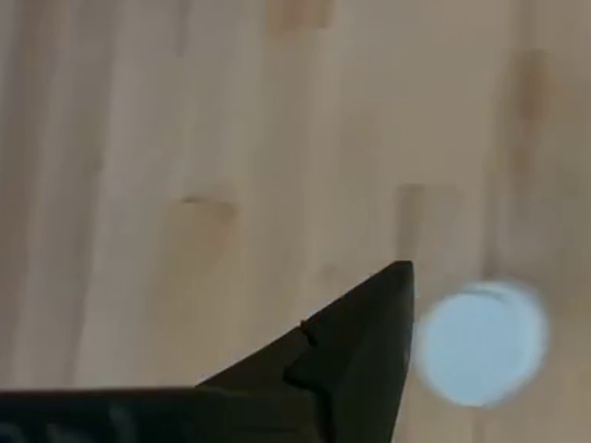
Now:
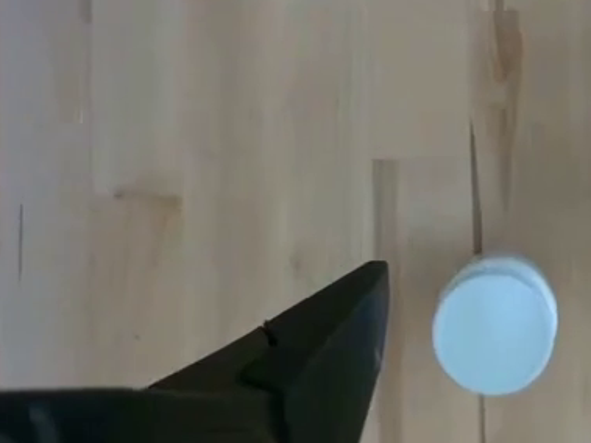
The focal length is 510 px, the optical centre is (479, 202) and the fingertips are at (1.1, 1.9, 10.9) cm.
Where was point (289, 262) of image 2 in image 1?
[319, 274]
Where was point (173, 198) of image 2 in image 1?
[232, 208]
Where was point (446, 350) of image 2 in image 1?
[436, 364]
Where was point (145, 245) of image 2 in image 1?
[204, 247]
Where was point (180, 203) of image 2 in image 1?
[236, 212]
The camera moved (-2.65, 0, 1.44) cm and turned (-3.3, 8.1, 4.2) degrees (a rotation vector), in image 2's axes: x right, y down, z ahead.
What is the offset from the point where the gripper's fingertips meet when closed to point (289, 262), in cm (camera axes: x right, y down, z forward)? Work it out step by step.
Same point in image 1: (319, 274)
Lens distortion: small
Without the rotation = (319, 274) rotated by (3.3, -8.1, -4.2) degrees = (242, 262)
Disparity in x = 242 - 289 = -47 px
Pixels from centre = 242 - 479 = -237 px
Depth = (focal length * move right - pixels from centre * move ahead) / disparity = (510 * (-2.65) - (-237) * 1.44) / (-47) = (-1351.5 - (-341.28)) / (-47) = -1010.22 / (-47) = 21.5 cm
Right of the camera = (x - centre x) * depth / focal length = (289 - 479) * 21.5 / 510 = -8.0 cm
Down from the camera = (y - centre y) * depth / focal length = (262 - 202) * 21.5 / 510 = 2.5 cm
From the fingertips = (right, down, depth) - fingertips = (-8.0, 2.5, 21.5) - (1.1, 1.9, 10.9) = (-9.1, 0.6, 10.6) cm
Between the fingers? no
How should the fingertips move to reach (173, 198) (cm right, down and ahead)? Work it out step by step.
Same point in image 1: (232, 208)
Lens distortion: small
Without the rotation = (232, 208) rotated by (3.3, -8.1, -4.2) degrees = (136, 200)
Disparity in x = 136 - 173 = -37 px
Pixels from centre = 136 - 479 = -343 px
Depth = (focal length * move right - pixels from centre * move ahead) / disparity = (510 * (-2.65) - (-343) * 1.44) / (-37) = (-1351.5 - (-493.92)) / (-37) = -857.58 / (-37) = 23.2 cm
Right of the camera = (x - centre x) * depth / focal length = (173 - 479) * 23.2 / 510 = -13.9 cm
Down from the camera = (y - centre y) * depth / focal length = (198 - 202) * 23.2 / 510 = -0.2 cm
From the fingertips = (right, down, depth) - fingertips = (-13.9, -0.2, 23.2) - (1.1, 1.9, 10.9) = (-15.0, -2.1, 12.3) cm
Between the fingers? no
